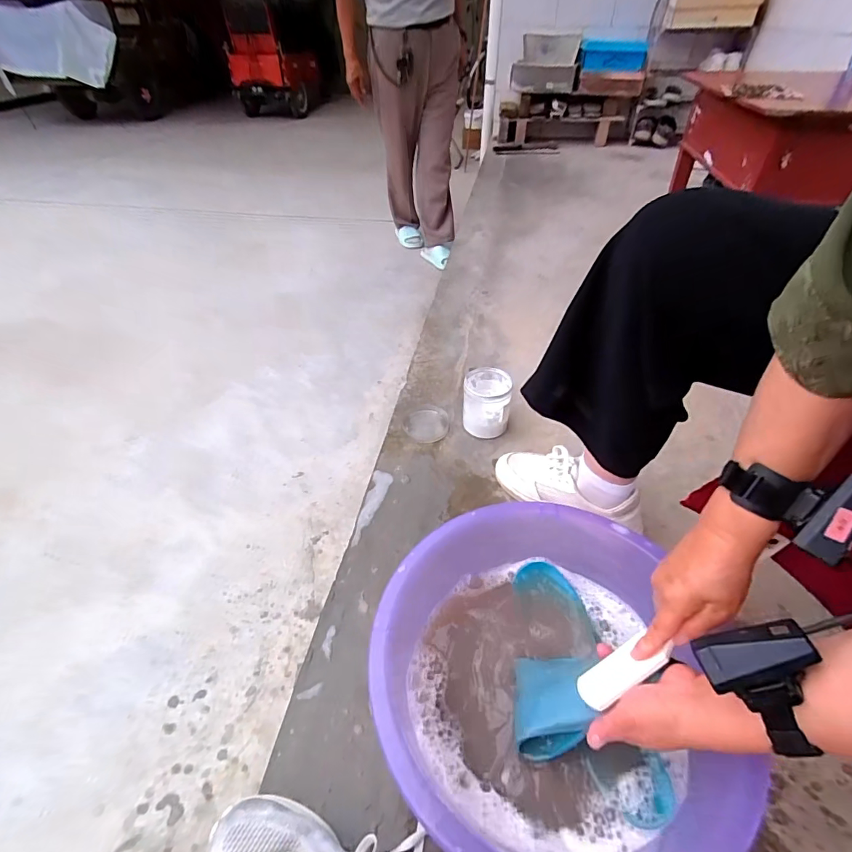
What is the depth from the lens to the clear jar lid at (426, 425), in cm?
82.3
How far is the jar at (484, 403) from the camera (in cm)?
79.3
